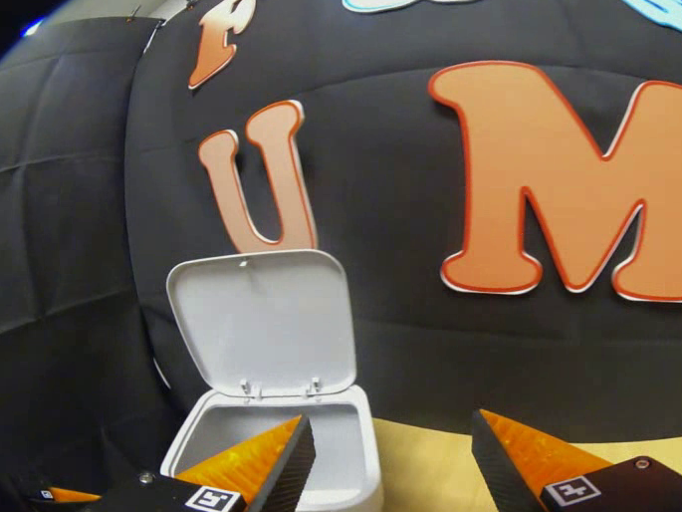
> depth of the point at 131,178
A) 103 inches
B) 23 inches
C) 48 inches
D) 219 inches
B
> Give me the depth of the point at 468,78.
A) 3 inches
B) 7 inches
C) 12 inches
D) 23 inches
C
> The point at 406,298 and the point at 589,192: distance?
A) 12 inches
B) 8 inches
A
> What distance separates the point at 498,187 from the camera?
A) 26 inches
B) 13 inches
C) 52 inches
B
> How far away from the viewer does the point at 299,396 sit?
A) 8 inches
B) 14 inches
B
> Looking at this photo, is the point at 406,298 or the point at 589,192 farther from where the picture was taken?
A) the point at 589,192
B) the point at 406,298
B
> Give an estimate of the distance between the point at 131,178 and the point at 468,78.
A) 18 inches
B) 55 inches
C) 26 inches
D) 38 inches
C
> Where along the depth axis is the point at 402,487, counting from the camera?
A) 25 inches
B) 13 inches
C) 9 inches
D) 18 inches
D
